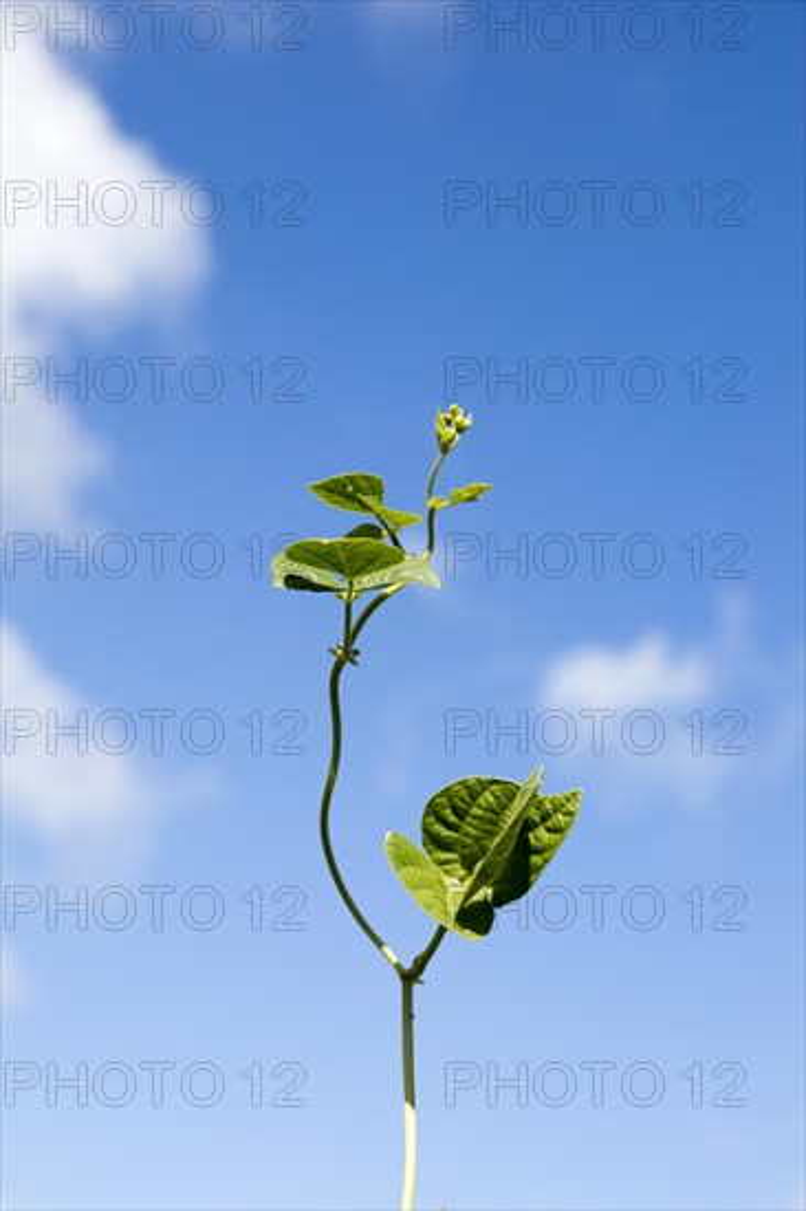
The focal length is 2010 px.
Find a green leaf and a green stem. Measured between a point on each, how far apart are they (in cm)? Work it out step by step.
Green leaf: pixel (496, 835), depth ≈ 88.2 cm
Green stem: pixel (329, 795), depth ≈ 85.7 cm
Difference in the image plane ≈ 7.5 cm
Depth difference = 88.2 − 85.7 = 2.5 cm
Distance = √(difference in the image plane² + depth difference²) = √(7.5² + 2.5²) = 7.9 cm
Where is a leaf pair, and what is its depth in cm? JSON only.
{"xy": [481, 848], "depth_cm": 88.8}
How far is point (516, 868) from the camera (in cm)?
87.6
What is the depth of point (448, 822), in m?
0.891
